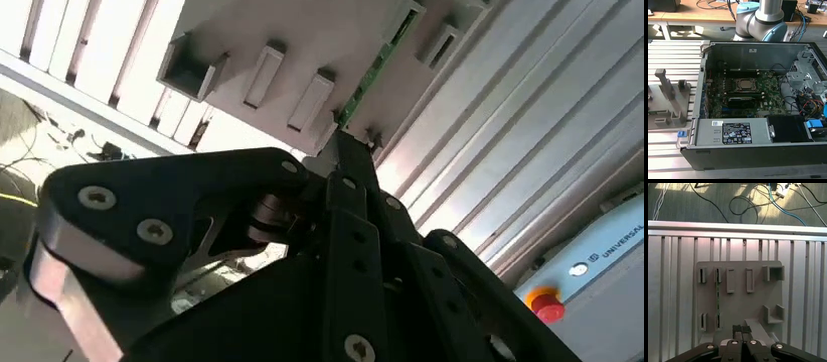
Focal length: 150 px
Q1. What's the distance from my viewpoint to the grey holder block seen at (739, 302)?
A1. 36cm.

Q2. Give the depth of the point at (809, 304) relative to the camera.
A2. 38cm.

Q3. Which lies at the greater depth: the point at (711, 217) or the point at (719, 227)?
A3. The point at (711, 217).

